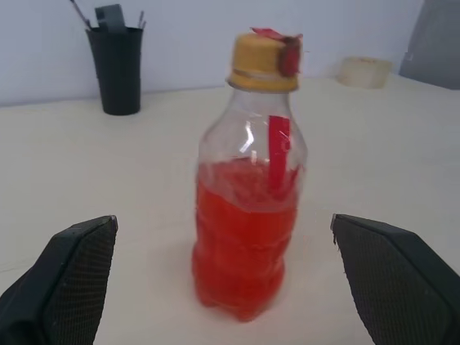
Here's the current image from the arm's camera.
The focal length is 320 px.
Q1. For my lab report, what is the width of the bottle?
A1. 54 millimetres

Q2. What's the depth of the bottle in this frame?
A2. 150 millimetres

